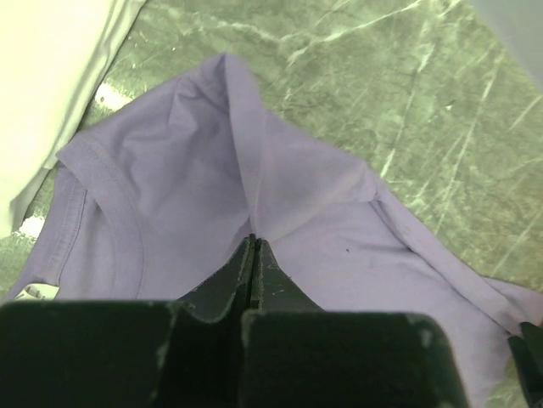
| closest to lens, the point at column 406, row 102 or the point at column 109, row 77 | point at column 109, row 77 |
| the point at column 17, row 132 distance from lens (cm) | 19.7 |
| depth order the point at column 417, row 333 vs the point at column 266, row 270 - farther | point at column 266, row 270 |
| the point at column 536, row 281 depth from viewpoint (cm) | 49.8 |
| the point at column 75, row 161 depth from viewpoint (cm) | 22.3 |
